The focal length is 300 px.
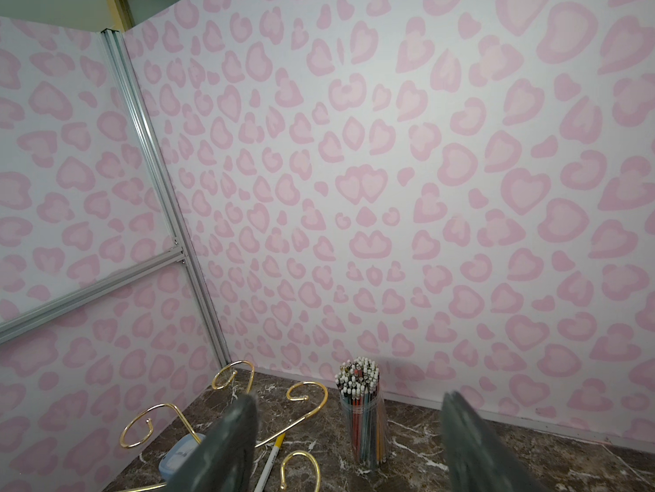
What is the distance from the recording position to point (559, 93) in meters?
0.424

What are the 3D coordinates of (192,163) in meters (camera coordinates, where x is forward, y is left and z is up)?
(0.843, 0.372, 0.214)

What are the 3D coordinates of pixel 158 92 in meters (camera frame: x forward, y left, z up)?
(0.812, 0.447, 0.382)

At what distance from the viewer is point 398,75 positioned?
52.8 centimetres

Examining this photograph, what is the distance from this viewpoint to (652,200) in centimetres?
40.7

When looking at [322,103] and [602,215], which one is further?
[322,103]

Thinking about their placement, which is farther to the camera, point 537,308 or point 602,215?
point 537,308

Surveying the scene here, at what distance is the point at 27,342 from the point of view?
66.5 cm

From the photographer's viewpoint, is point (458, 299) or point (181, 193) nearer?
point (458, 299)

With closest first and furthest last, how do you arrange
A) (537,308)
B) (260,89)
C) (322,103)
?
1. (537,308)
2. (322,103)
3. (260,89)

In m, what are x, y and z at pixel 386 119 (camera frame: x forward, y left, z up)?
(0.563, -0.117, 0.229)

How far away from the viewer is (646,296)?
44.6 cm

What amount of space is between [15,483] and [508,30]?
1.199 meters

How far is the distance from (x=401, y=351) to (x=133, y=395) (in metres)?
0.720

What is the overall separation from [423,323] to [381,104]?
44.7 cm

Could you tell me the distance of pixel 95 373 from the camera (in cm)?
76.3

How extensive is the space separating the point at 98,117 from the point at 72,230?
0.895ft

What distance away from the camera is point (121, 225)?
81.8 cm

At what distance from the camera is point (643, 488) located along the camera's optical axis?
444 millimetres

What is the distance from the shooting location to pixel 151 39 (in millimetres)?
765

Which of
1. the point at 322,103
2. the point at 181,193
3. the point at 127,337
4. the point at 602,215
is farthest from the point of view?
the point at 181,193

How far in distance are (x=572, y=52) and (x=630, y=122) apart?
4.98 inches

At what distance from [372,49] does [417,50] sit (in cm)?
8.5
